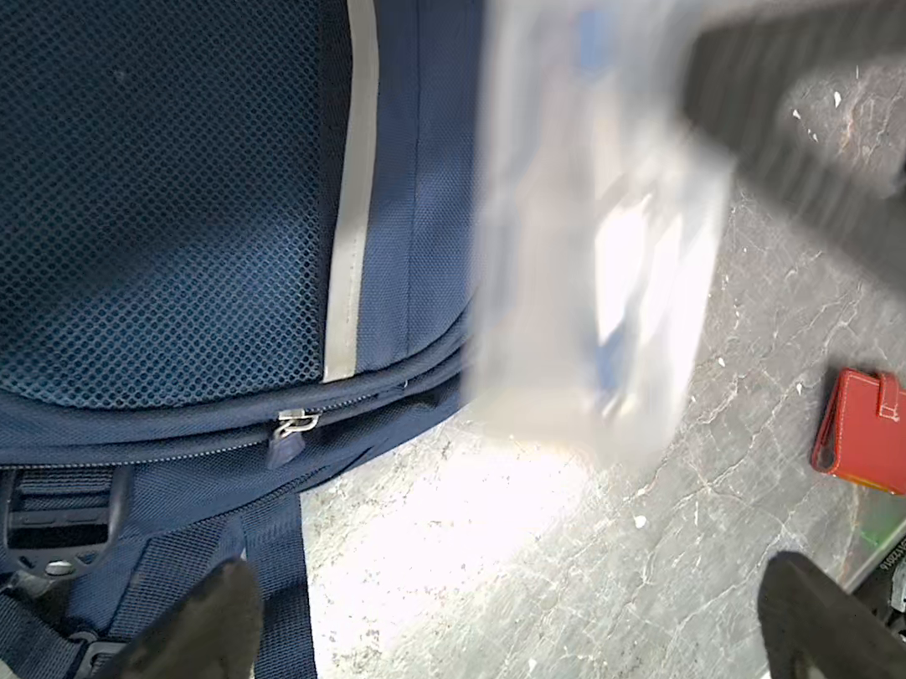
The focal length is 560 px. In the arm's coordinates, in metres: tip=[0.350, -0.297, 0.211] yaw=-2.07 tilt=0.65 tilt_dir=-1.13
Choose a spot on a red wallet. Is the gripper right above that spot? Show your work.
Red wallet: at (872, 432)
Going straight down, the gripper lands at: (361, 437)
Error right in the picture ≈ 0.389 m
Error up in the picture ≈ -0.042 m
Picture right, in the arm's axes = (cos(yaw), sin(yaw)) = (cos(-2.07), sin(-2.07)) = (-0.479, -0.878)
Picture up, in the arm's axes = (-sin(yaw), cos(yaw)) = (0.878, -0.479)
Move = error right * picture right + error up * picture up = 0.389 * (-0.479, -0.878) + (-0.042) * (0.878, -0.479) = (-0.223, -0.321) m
Target = tip + move = (0.350, -0.297) + (-0.223, -0.321) = (0.127, -0.618) m
Length of the move = sqrt((-0.223)^2 + (-0.321)^2) = 0.391 m
Lined up (within 0.02 m)? 0.391 >= 0.02, so no
